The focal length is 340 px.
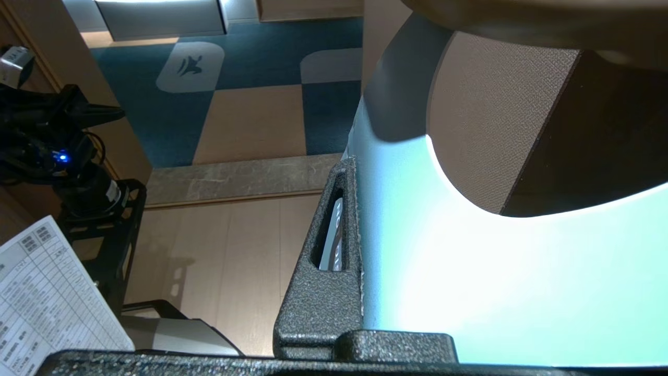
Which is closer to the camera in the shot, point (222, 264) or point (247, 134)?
point (222, 264)

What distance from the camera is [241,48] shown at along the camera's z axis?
2496 mm

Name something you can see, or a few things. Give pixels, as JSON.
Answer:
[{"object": "sign", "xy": [469, 271]}]

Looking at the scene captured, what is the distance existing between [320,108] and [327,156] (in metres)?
0.43

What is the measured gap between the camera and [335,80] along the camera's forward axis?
209.8 centimetres

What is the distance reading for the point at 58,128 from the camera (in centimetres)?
51.2

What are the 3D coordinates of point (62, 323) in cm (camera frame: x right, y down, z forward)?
(-33.7, 17.0, 41.9)

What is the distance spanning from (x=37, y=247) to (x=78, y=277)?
2.92 inches

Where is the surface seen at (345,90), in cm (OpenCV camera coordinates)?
(8.0, -57.9, 201.1)

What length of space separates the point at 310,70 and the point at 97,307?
1.98 metres

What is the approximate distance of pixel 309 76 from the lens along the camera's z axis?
2.16 metres

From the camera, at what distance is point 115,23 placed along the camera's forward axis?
2.58 m

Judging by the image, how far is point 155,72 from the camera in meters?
2.29

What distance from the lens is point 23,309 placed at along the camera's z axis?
1.215ft

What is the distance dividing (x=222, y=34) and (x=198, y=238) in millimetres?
2041

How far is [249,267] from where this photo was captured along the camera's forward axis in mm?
1189

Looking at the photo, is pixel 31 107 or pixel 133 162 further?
pixel 133 162

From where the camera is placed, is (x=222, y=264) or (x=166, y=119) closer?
(x=222, y=264)
